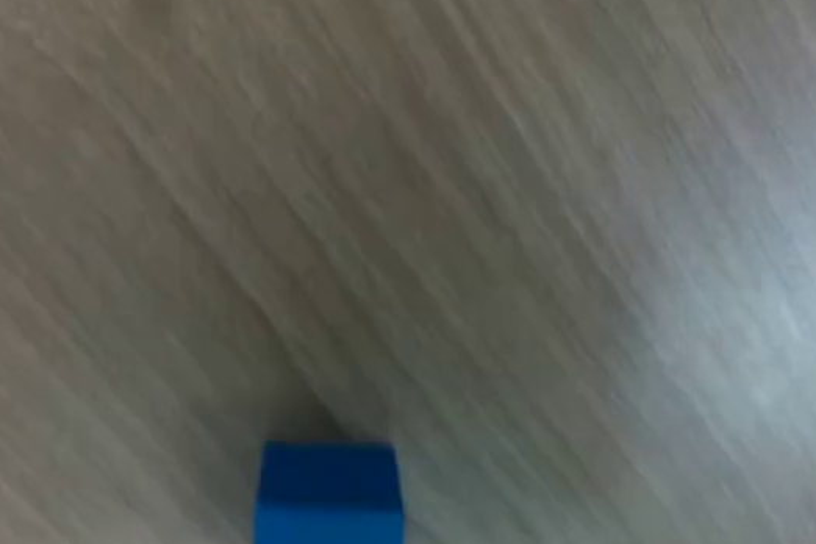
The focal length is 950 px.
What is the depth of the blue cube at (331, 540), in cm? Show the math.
Actual size ≈ 2.5 cm
Opposite edges: (255, 540), (404, 540)
Size in the image = 404 - 255 = 149 px
Depth = focal length × actual size / size in the image = 950 × 2.5 / 149 = 15.9 cm
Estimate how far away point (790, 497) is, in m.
0.19
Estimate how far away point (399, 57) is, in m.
0.16
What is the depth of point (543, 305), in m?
0.17
